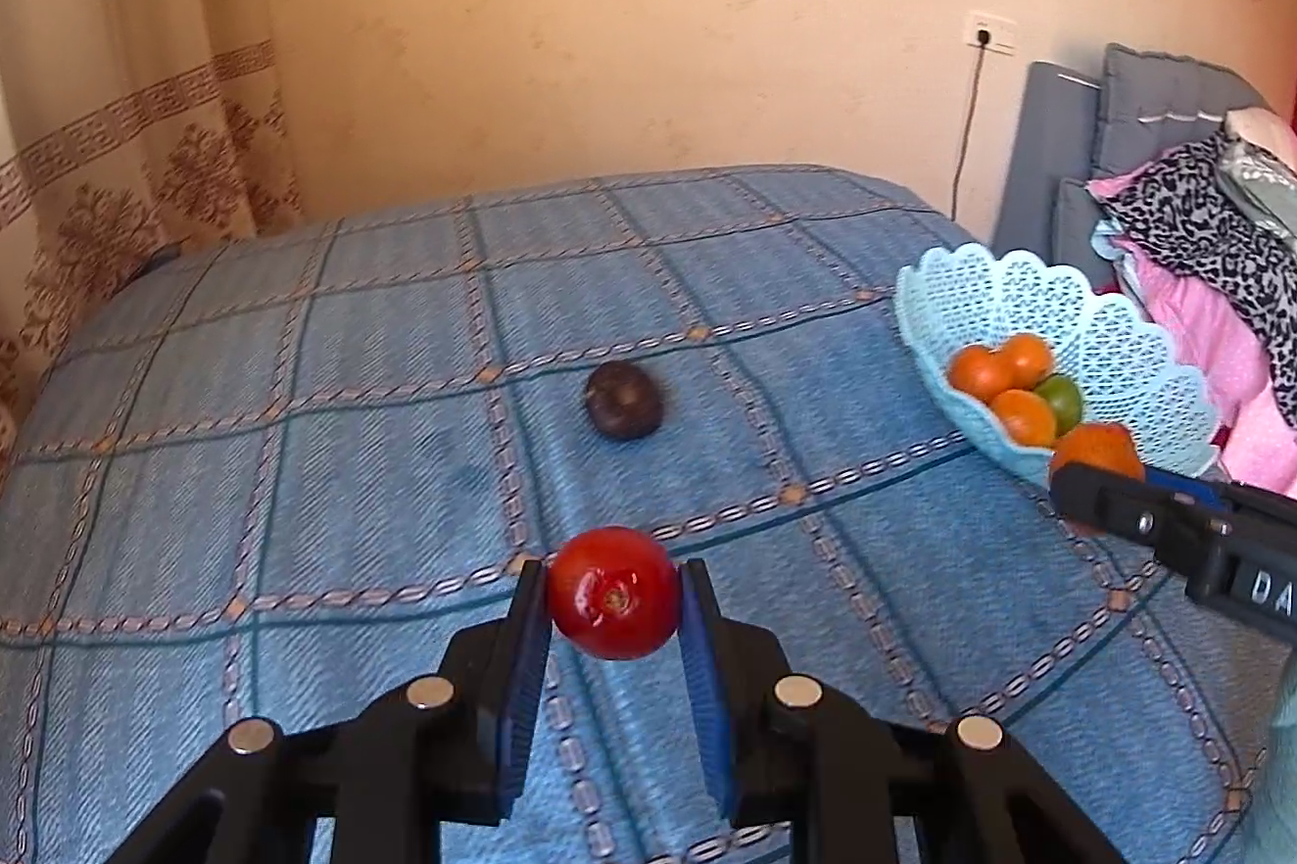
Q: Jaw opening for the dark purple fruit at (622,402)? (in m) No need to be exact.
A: 0.04
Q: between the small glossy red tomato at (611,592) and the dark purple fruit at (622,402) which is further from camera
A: dark purple fruit
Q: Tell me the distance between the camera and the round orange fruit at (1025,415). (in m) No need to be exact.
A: 0.25
